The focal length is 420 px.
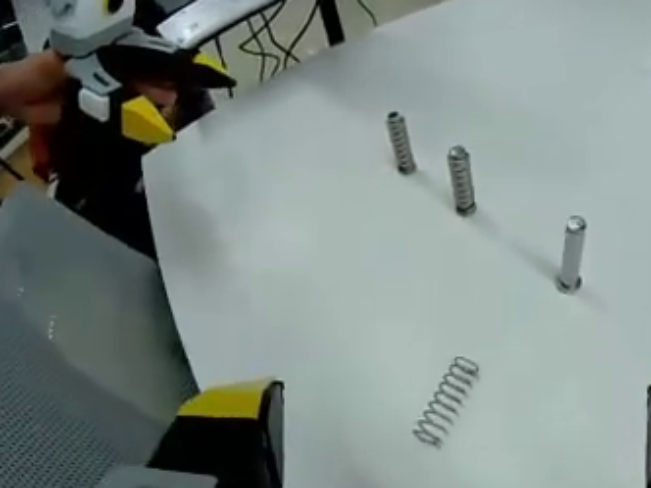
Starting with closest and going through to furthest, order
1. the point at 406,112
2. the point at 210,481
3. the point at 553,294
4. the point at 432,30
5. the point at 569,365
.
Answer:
the point at 210,481 → the point at 569,365 → the point at 553,294 → the point at 406,112 → the point at 432,30

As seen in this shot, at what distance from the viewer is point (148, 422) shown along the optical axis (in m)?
0.293

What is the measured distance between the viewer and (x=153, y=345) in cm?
35.2

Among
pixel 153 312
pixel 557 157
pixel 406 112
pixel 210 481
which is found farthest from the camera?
pixel 406 112

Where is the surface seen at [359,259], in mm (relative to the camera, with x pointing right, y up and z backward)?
(26, -12, -314)

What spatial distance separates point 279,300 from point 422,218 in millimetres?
129

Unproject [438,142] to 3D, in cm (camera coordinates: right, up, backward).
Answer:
(10.7, 9.9, -38.4)

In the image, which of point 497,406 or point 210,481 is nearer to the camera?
point 210,481

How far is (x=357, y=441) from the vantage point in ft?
0.726

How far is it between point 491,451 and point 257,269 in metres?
0.229

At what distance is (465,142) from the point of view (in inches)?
14.55

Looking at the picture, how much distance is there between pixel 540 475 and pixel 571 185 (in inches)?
8.94

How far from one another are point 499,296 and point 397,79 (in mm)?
360

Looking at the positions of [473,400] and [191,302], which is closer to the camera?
[473,400]

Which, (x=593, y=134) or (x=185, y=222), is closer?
(x=593, y=134)

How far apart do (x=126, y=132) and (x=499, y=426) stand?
0.317 meters

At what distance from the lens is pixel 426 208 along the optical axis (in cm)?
32.7

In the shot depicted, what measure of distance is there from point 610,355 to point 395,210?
203 mm

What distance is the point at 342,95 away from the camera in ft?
1.716

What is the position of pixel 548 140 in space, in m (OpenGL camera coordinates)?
(0.201, 0.096, -0.333)

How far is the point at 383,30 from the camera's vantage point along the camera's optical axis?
67.1cm

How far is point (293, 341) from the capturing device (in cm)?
28.6

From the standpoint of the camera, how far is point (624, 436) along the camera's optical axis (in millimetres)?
159
